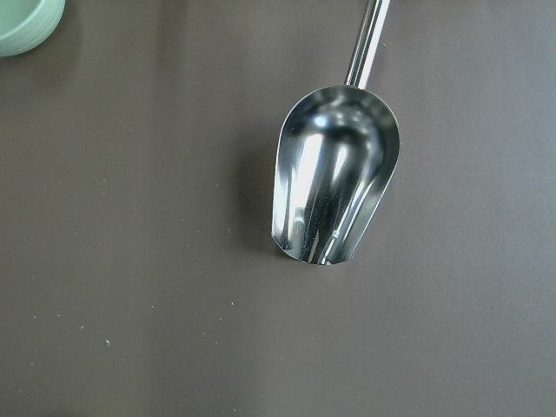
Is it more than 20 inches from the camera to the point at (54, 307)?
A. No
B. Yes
A
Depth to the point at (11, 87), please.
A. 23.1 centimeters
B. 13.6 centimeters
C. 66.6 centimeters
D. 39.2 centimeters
D
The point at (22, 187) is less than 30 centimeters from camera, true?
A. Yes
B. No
B
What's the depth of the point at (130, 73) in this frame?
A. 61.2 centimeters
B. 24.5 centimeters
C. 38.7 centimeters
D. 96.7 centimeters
C
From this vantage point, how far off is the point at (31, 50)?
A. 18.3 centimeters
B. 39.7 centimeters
B
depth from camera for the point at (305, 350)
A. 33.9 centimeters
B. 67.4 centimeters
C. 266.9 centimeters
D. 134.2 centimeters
A
